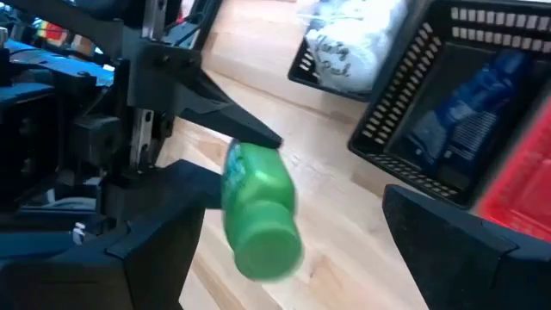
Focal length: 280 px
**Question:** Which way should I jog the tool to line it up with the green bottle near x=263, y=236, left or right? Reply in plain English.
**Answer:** To bring the tool in line with the green bottle near x=263, y=236, nudge it left.

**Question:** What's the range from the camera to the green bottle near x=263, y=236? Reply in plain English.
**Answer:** The distance between the lens and the green bottle near x=263, y=236 is 8.8cm.

